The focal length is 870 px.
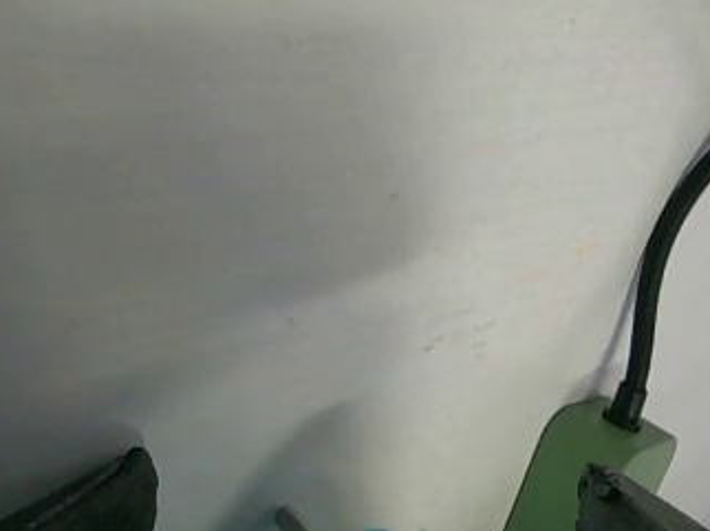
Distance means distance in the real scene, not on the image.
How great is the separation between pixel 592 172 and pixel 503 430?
0.078 m

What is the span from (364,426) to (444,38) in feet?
0.279

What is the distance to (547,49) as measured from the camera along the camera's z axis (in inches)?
7.45

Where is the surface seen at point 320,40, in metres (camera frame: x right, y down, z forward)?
(-0.005, -0.035, 0.143)

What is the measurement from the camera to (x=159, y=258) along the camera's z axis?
0.136 m

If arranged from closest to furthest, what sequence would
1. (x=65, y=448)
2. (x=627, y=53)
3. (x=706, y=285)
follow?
(x=65, y=448) < (x=627, y=53) < (x=706, y=285)

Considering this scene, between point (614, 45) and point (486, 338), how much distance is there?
0.251ft

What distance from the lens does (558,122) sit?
0.204 meters

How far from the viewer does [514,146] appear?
0.195 meters

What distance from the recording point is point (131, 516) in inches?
5.40

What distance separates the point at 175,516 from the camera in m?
0.161

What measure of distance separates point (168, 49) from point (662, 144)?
0.551 feet

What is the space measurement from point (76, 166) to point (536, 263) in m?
0.134

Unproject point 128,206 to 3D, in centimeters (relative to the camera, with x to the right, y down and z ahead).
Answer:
(-3.3, -0.8, 12.9)

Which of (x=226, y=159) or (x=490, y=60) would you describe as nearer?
(x=226, y=159)

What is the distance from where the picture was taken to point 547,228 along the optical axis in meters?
0.220

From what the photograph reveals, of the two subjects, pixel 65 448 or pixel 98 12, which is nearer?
pixel 98 12

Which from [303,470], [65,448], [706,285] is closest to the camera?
[65,448]

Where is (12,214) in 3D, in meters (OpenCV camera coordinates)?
(-0.045, -0.006, 0.116)

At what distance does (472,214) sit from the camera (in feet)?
0.636

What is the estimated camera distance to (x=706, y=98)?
257 millimetres

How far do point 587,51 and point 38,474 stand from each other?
0.147 metres
